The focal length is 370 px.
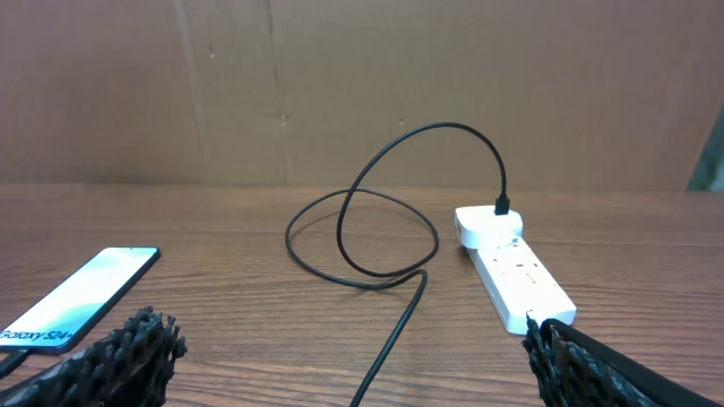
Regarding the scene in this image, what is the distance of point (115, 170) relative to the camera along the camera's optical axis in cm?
67.6

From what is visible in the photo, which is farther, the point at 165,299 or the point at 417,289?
the point at 165,299

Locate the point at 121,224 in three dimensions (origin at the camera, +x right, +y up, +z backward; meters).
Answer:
(-0.347, -0.033, -0.533)

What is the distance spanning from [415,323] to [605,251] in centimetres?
27.2

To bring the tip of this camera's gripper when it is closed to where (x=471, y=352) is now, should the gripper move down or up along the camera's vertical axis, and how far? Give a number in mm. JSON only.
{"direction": "down", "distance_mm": 94}

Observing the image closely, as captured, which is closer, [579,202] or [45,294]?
[45,294]

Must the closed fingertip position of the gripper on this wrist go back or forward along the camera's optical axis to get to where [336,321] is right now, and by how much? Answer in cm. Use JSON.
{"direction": "forward", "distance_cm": 25.4}

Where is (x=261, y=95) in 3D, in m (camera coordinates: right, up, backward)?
(-0.155, 0.171, -0.589)

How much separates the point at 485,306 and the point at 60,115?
2.473ft

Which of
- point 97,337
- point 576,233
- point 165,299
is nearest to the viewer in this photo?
point 97,337

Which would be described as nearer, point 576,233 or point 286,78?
point 576,233

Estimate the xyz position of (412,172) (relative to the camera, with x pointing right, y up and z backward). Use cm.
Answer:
(9.1, 5.0, -62.2)

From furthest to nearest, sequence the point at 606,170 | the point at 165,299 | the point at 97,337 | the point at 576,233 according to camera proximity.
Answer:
the point at 606,170 > the point at 576,233 > the point at 165,299 > the point at 97,337

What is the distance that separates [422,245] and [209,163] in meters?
0.41

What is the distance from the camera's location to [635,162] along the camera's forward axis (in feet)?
1.90

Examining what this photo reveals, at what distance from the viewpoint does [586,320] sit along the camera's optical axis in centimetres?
34.2

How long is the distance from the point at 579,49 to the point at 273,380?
0.57m

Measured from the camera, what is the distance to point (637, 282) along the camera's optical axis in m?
0.39

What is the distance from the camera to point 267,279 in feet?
1.34

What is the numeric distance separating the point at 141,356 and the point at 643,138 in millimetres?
699

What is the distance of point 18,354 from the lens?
1.034 feet

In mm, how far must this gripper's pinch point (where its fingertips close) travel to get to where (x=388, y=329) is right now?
259

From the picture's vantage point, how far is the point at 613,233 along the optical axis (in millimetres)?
480

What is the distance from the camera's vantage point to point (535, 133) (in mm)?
574

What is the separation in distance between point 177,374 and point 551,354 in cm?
30.7

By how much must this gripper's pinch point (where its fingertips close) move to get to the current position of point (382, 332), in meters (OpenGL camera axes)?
(0.023, -0.085, -0.241)

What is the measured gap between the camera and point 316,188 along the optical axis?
0.64 m
